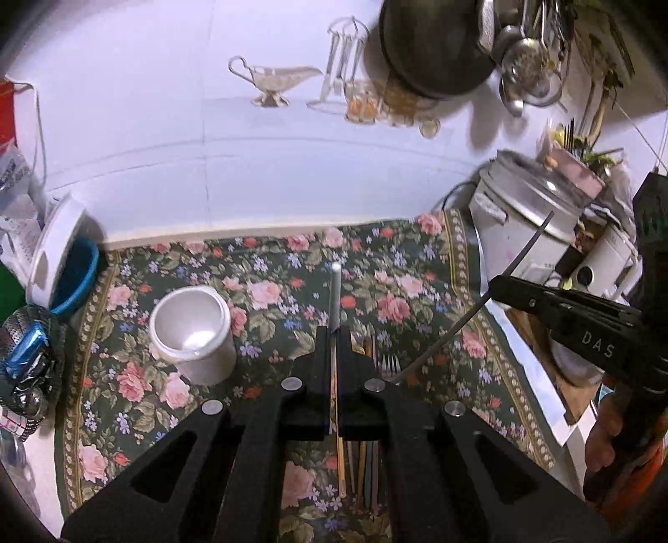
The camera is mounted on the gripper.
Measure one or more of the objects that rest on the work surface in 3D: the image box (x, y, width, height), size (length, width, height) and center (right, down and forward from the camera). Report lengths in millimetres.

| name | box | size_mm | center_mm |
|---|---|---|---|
| white cup | [149, 286, 87, 100] | [92, 89, 93] | [-160, 83, 261] |

